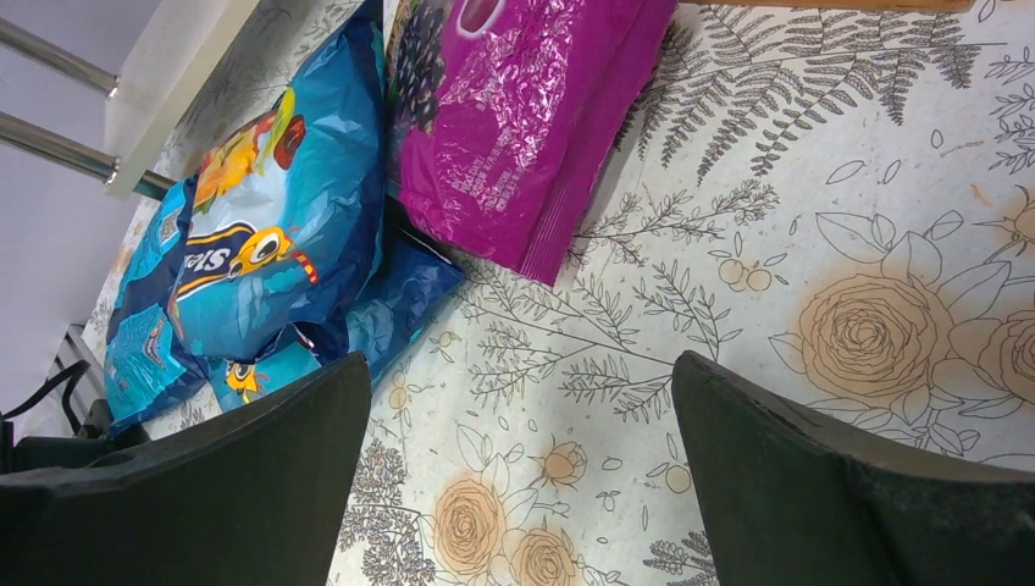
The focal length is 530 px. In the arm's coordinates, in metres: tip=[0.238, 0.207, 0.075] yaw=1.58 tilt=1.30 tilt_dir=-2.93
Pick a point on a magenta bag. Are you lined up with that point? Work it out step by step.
Magenta bag: pixel (519, 73)
Spot straight below the gripper: (628, 398)
Error right in the image ~ -0.005 m
Error up in the image ~ 0.112 m
Image right, in the arm's axes = (cos(yaw), sin(yaw)) = (cos(1.58), sin(1.58)) = (-0.009, 1.000)
Image up, in the arm's axes = (-sin(yaw), cos(yaw)) = (-1.000, -0.009)
Move = error right * image right + error up * image up = -0.005 * (-0.009, 1.000) + 0.112 * (-1.000, -0.009) = (-0.112, -0.006) m
Target = tip + move = (0.238, 0.207) + (-0.112, -0.006) = (0.126, 0.201) m
Length of the move = sqrt((-0.112)**2 + (-0.006)**2) = 0.112 m
Lined up (within 0.02 m)? 0.112 >= 0.02, so no
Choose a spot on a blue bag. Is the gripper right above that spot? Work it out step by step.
Blue bag: pixel (153, 371)
Spot straight below the gripper: (628, 398)
Error right in the image ~ -0.360 m
Error up in the image ~ 0.050 m
Image right, in the arm's axes = (cos(yaw), sin(yaw)) = (cos(1.58), sin(1.58)) = (-0.009, 1.000)
Image up, in the arm's axes = (-sin(yaw), cos(yaw)) = (-1.000, -0.009)
Move = error right * image right + error up * image up = -0.360 * (-0.009, 1.000) + 0.050 * (-1.000, -0.009) = (-0.047, -0.360) m
Target = tip + move = (0.238, 0.207) + (-0.047, -0.360) = (0.191, -0.153) m
Length of the move = sqrt((-0.047)**2 + (-0.360)**2) = 0.363 m
Lined up (within 0.02 m)? 0.363 >= 0.02, so no
